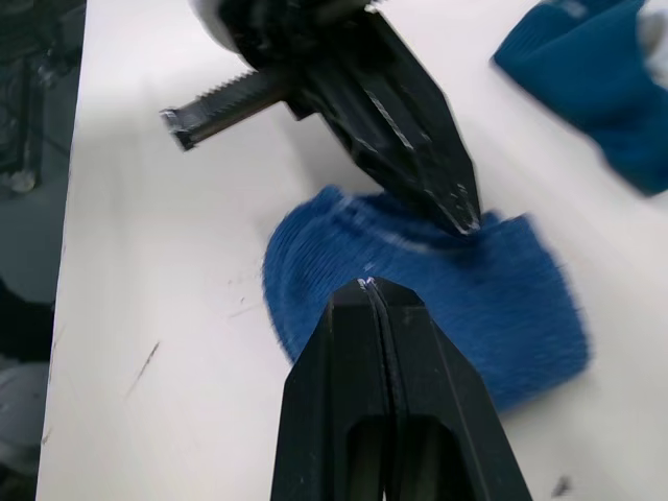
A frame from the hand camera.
The distance from the camera to the surface at (310, 104) is 149 millimetres.
In this image, the depth of the surface at (598, 430) is roughly 123 millimetres.
The picture puts the surface at (583, 404) at a depth of 127 millimetres.
The Euclidean distance from the surface at (299, 25) to the surface at (598, 430) measures 156 millimetres.
